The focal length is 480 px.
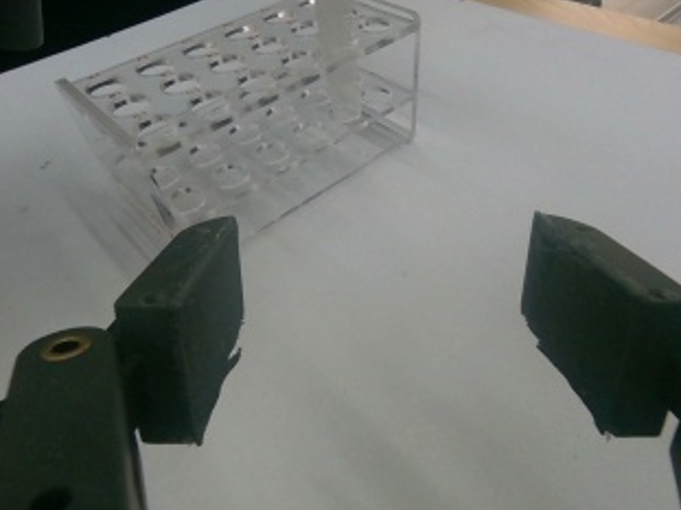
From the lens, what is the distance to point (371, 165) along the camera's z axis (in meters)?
0.27

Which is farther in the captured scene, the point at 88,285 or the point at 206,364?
the point at 88,285

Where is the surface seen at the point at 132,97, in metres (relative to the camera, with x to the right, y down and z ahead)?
(-0.090, -0.068, 0.207)

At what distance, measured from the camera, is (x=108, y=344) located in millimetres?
69

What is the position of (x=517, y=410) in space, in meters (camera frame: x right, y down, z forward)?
(0.064, 0.056, 0.171)

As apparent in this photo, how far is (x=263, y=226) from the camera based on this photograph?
24.1 centimetres

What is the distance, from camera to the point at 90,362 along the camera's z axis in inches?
2.58

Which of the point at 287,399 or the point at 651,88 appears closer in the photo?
the point at 287,399

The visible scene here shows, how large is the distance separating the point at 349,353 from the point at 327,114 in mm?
117

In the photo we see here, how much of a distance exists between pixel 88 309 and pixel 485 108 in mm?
254

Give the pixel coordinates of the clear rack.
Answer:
(248, 112)

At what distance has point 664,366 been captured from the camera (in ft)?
0.23

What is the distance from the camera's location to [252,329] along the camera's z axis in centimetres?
20.3

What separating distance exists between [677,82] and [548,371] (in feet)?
0.82

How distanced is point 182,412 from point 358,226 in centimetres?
17.4

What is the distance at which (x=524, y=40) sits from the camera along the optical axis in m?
0.36

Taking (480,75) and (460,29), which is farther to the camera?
(460,29)

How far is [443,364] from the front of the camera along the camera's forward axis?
185 mm
